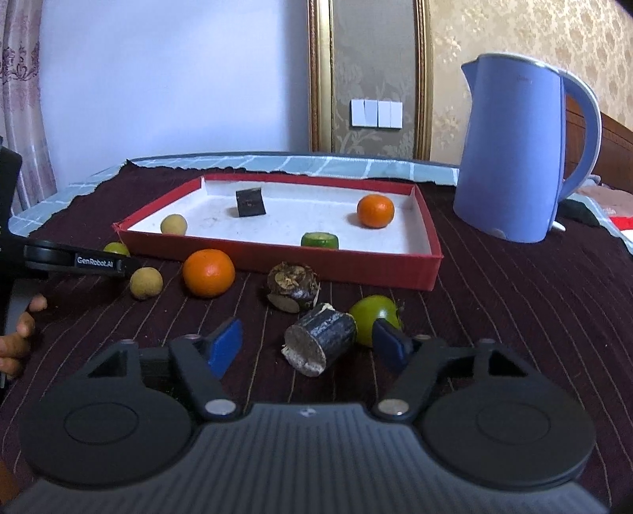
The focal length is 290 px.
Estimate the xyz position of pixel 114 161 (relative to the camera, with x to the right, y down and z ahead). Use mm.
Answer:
(-815, -378, 1023)

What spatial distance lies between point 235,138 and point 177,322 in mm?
934

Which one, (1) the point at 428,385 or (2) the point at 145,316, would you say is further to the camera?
(2) the point at 145,316

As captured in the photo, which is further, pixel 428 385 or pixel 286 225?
pixel 286 225

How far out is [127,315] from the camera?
205 millimetres

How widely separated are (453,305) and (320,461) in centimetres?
20.1

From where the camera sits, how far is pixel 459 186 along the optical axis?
14.29 inches

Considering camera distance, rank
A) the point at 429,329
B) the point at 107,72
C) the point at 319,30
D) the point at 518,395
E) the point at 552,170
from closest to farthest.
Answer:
the point at 518,395, the point at 429,329, the point at 552,170, the point at 319,30, the point at 107,72

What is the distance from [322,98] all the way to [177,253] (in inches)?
29.87

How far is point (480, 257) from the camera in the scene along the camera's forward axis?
269 millimetres

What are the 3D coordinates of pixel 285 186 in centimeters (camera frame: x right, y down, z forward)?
(-2.9, -9.0, 40.4)

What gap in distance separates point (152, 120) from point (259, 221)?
939 mm

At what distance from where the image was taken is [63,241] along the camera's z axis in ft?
1.091

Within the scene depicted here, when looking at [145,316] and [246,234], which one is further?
[246,234]

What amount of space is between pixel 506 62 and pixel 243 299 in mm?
373

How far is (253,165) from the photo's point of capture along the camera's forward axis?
2.005 ft

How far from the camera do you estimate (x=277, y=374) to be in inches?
6.52

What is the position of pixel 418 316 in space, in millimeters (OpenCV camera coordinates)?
(82, 48, 202)

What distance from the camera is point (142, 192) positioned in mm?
493

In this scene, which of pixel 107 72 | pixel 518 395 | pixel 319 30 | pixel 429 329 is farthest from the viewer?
pixel 107 72

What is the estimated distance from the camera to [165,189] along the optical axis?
494mm

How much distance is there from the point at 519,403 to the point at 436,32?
114.5 cm

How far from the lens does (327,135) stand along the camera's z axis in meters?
0.891
